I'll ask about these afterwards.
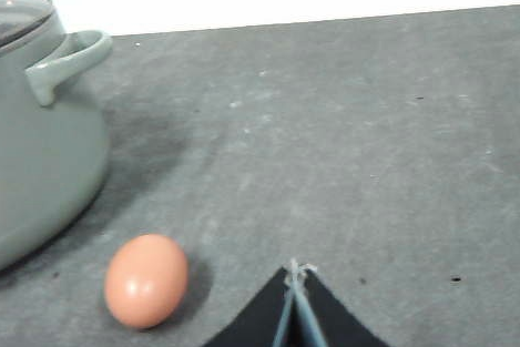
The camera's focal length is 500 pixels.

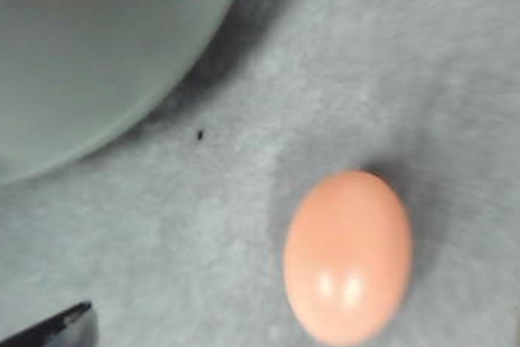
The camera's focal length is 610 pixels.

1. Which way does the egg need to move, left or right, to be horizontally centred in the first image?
right
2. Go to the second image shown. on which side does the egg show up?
right
